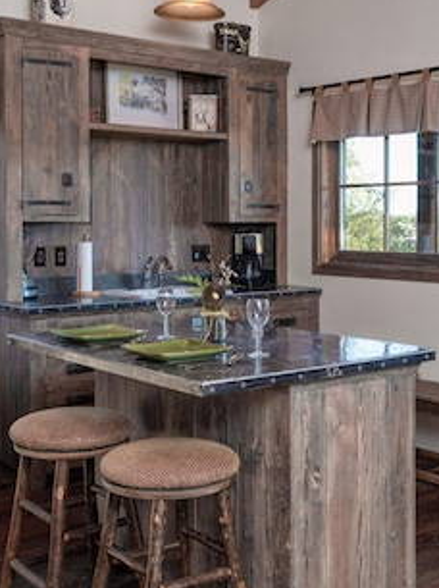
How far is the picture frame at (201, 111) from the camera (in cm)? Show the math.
Endpoints: (203, 93), (203, 132)
Physical size ≈ 24.3 cm
Size in the image = 132 − 93 = 39 px
Focal length ≈ 870 px
Depth = focal length × physical size / size in the image = 870 × 24.3 / 39 = 542.1 cm
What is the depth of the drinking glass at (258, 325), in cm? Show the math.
Endpoints: (258, 297), (258, 359)
Physical size ≈ 19.4 cm
Size in the image = 359 − 297 = 62 px
Depth = focal length × physical size / size in the image = 870 × 19.4 / 62 = 272.2 cm
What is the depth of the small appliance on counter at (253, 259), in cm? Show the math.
Endpoints: (253, 230), (253, 291)
Physical size ≈ 38.6 cm
Size in the image = 291 − 230 = 61 px
Depth = focal length × physical size / size in the image = 870 × 38.6 / 61 = 550.5 cm
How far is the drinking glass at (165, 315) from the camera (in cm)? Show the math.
Endpoints: (166, 287), (166, 338)
Physical size ≈ 17.3 cm
Size in the image = 338 − 287 = 51 px
Depth = focal length × physical size / size in the image = 870 × 17.3 / 51 = 295.1 cm
